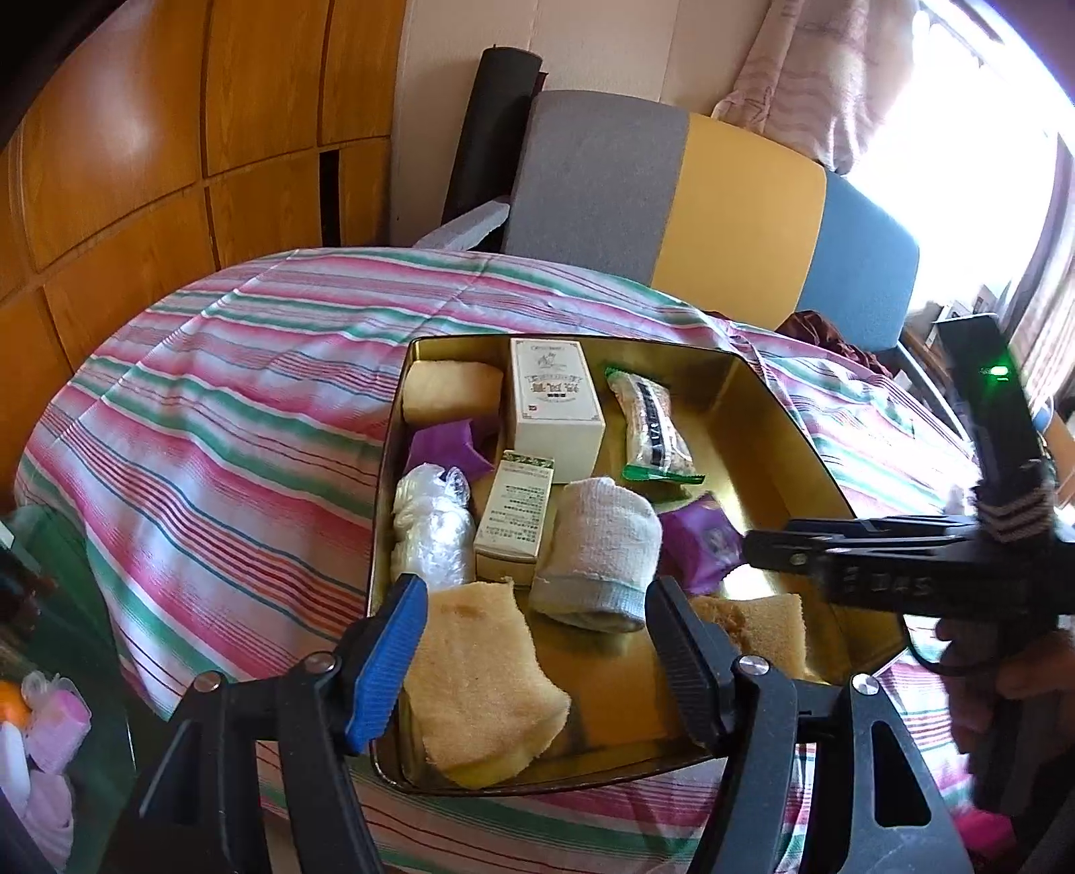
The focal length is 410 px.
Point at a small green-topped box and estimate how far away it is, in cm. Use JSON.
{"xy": [513, 518], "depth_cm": 20.2}
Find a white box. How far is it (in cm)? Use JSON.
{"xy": [553, 403], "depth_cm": 24.1}
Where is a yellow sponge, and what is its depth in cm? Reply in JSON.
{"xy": [477, 680], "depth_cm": 13.4}
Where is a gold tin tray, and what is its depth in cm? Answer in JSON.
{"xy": [772, 417], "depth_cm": 28.7}
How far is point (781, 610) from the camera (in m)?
0.17
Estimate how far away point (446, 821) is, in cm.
12.7
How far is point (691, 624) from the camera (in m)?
0.09
